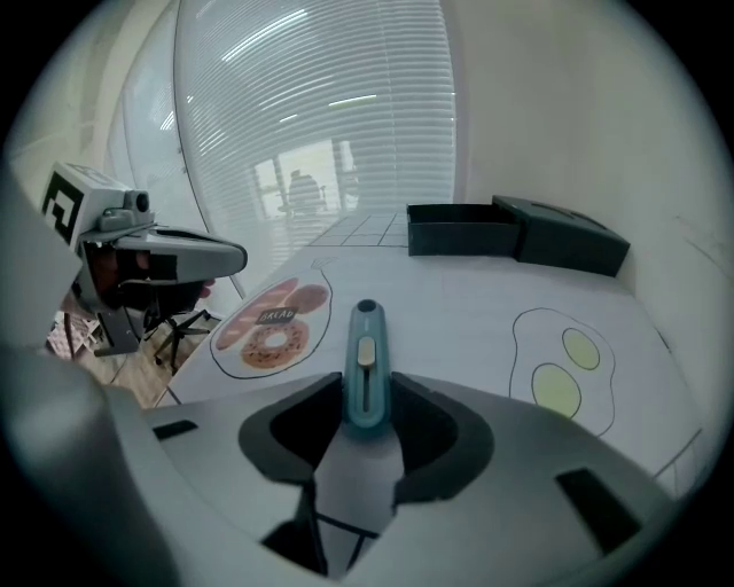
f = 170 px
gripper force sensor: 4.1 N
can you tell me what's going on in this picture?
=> a gripper holds a teal utility knife over a white table with food drawings and a dark open box on it, while another gripper is off to the left near some window blinds.
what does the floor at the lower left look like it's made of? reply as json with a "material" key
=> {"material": "wood"}
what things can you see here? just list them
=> utility knife, grippers, dark box, table, blinds, office chair
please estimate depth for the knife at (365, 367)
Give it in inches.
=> roughly 4.5 in
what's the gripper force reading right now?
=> 4.1 N
